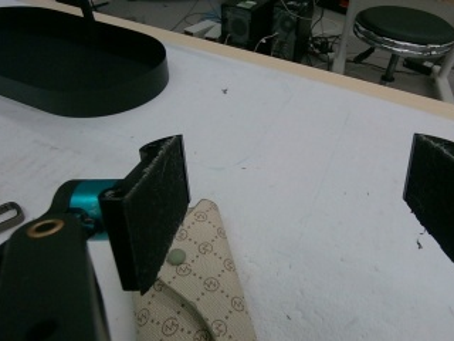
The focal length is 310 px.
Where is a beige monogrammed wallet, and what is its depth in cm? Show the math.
Location: (192, 309)
Opposite edges: (133, 298), (234, 268)
Apparent span = √((234 − 133)² + (298 − 268)²) = 105 px
True span ≈ 5.8 cm
Distance from the camera = focal length × true span / apparent span = 310 × 5.8 / 105 = 17.1 cm
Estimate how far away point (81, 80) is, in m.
0.363
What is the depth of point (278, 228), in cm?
23.9
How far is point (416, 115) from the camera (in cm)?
37.1
